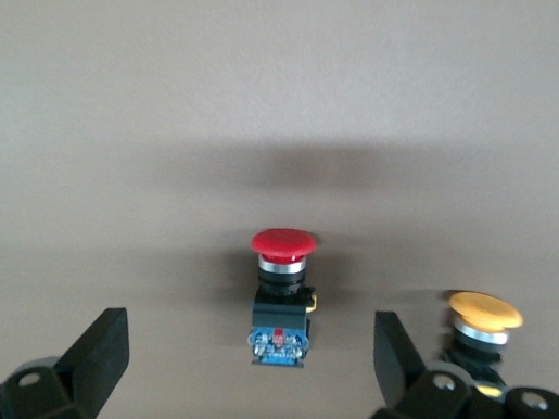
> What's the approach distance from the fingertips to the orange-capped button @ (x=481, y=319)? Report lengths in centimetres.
roughly 7.3 cm
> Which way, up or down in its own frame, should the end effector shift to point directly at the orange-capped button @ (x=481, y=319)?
down
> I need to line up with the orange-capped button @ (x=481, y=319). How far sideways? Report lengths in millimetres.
right 126 mm
